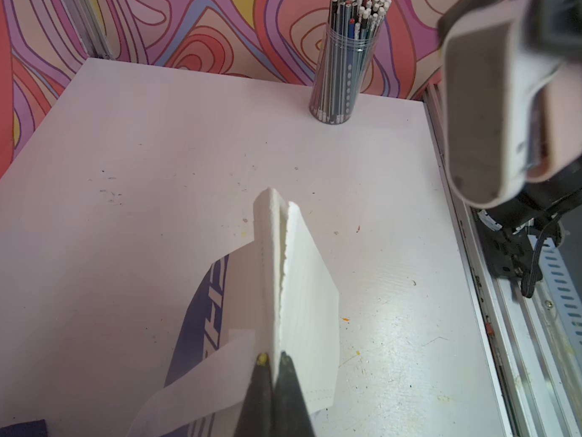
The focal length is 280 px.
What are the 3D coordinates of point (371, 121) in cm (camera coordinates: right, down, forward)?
(15.1, -17.6, 55.6)

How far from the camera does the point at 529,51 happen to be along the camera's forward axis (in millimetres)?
89

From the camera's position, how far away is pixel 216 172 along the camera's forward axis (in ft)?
1.487

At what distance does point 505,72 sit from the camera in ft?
0.298

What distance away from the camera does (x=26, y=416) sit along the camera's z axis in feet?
0.913

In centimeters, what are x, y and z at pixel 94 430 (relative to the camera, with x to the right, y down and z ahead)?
(-20.5, 20.5, 28.2)

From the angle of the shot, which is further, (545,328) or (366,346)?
(545,328)

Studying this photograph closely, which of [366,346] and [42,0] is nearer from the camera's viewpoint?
[366,346]

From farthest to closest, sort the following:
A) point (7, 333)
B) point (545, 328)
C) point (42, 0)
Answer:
point (42, 0) → point (545, 328) → point (7, 333)

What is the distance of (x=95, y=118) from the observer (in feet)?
1.565

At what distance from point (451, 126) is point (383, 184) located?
381 mm

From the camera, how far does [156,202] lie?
415 mm

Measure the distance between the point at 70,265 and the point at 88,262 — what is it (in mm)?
23

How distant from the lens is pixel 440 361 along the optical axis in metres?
0.363

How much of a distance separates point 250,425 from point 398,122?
0.584m

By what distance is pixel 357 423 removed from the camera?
32.0 cm

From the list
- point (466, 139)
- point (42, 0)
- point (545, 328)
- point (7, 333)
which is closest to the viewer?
point (466, 139)

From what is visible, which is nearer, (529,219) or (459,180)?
(459,180)

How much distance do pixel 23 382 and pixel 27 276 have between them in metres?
0.119

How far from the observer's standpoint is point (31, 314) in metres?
0.322

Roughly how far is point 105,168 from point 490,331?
60.2 centimetres

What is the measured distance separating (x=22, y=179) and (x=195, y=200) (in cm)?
27.0

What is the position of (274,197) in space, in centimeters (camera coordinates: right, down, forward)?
(-0.7, -0.8, 10.8)
